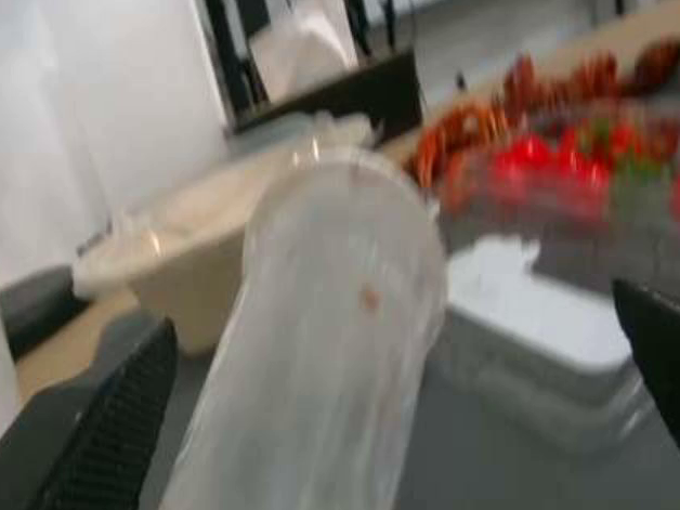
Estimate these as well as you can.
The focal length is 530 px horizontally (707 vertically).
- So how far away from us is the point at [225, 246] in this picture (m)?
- Around 0.283 metres.
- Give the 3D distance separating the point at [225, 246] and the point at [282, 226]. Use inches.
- About 3.3 inches apart.
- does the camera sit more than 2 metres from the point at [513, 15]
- Yep.
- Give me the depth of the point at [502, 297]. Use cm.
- Maybe 26.9 centimetres.
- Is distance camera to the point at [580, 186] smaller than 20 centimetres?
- Nope.
